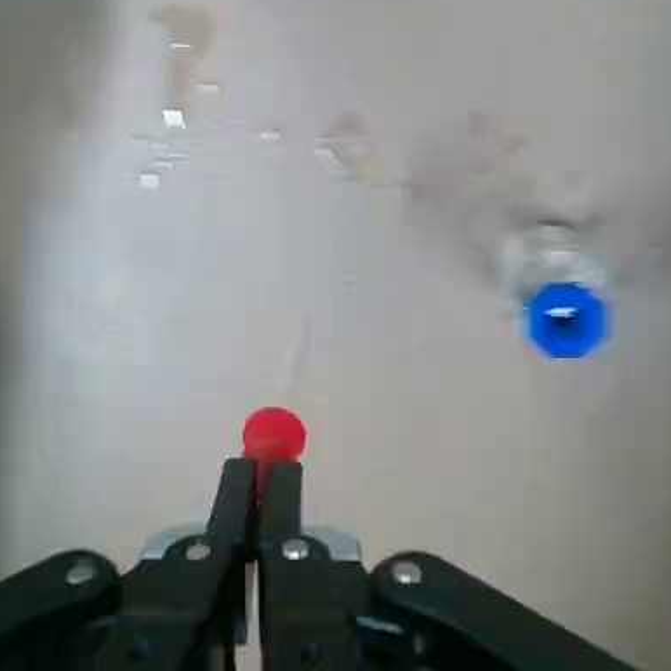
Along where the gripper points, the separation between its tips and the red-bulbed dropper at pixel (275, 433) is 0.016 m.
